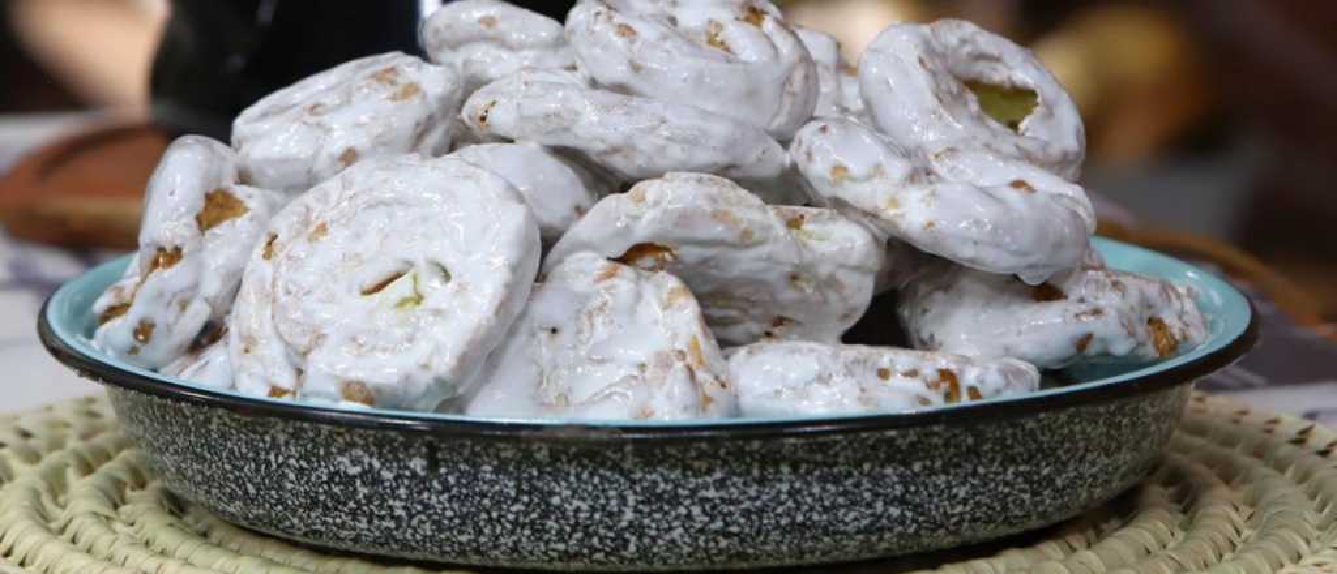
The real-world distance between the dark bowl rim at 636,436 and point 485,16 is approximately 18 centimetres.
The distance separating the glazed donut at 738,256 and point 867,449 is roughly 7 centimetres.
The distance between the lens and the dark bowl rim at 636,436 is 64 centimetres.
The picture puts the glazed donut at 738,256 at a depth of 70 centimetres.
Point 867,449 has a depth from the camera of 66 centimetres.
